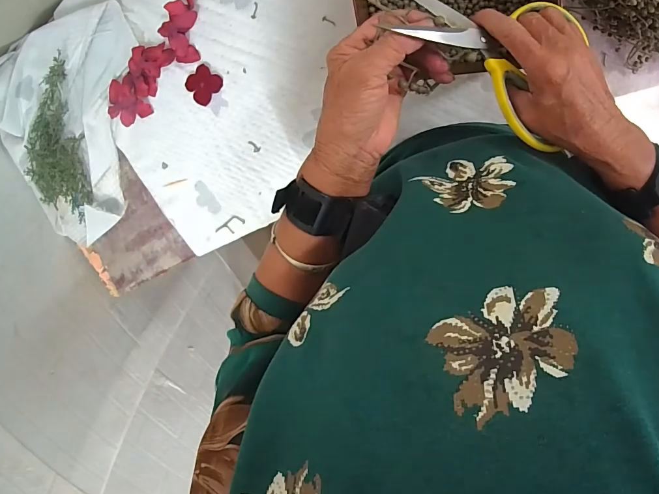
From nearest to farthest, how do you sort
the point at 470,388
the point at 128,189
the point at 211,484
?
the point at 470,388, the point at 211,484, the point at 128,189

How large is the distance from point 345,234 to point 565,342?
188mm

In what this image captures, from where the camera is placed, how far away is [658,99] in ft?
3.120

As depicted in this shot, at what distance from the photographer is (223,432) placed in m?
0.223

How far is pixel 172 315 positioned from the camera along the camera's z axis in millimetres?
943

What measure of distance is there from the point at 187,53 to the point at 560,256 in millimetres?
499

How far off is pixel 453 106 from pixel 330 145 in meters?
0.248

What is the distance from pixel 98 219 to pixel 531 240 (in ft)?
2.262

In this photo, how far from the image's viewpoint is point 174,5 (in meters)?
0.421

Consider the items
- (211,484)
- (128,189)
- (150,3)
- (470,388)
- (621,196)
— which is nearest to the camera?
(470,388)

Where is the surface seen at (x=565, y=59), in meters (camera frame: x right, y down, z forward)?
(0.149, -0.129, 0.211)

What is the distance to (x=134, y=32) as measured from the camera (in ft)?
1.520

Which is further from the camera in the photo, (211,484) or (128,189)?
(128,189)

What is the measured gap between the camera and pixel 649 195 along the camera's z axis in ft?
0.733

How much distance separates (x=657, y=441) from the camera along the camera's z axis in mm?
105

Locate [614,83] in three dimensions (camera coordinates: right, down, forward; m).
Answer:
(0.341, -0.212, 0.375)

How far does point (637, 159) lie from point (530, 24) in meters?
0.128

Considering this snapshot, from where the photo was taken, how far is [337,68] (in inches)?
10.39

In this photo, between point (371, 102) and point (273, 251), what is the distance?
146 millimetres

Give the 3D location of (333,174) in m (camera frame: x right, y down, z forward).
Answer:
(0.002, -0.052, 0.287)

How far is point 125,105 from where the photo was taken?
0.509m
